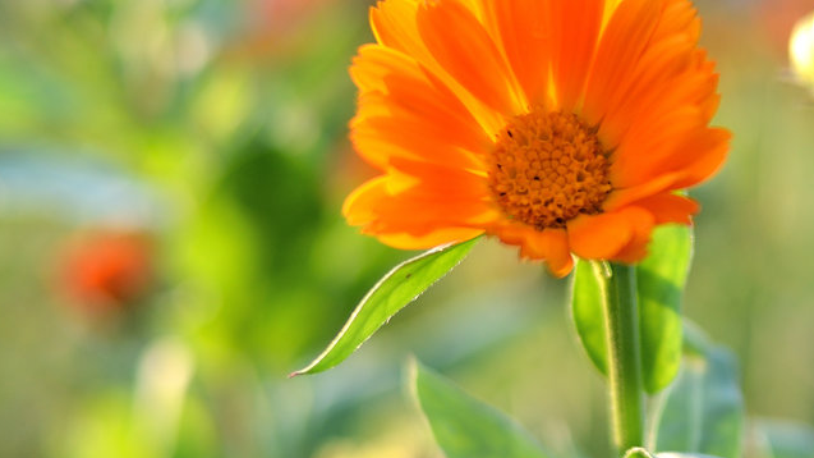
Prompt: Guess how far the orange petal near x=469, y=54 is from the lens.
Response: about 9.6 inches

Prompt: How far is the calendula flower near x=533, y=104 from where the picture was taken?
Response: about 9.9 inches

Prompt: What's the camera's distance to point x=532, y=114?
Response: about 10.0 inches

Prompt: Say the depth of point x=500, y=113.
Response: about 9.9 inches

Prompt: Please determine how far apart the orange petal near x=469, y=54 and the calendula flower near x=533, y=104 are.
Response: about 0.5 inches

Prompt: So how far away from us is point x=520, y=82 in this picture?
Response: about 9.8 inches

